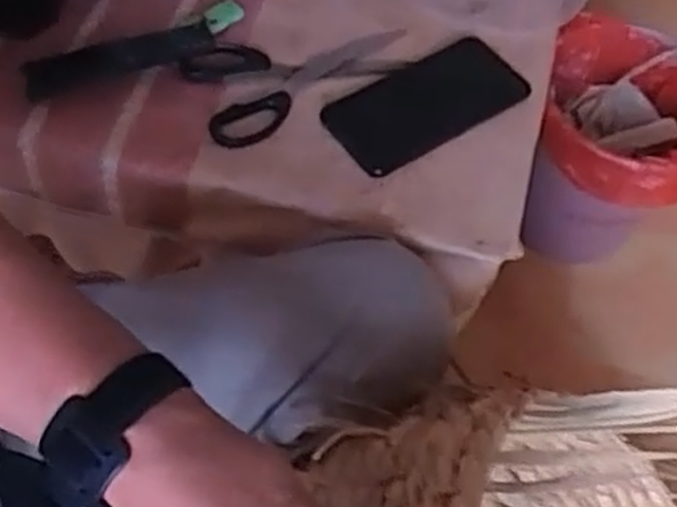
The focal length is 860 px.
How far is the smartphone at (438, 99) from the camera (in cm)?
68.8
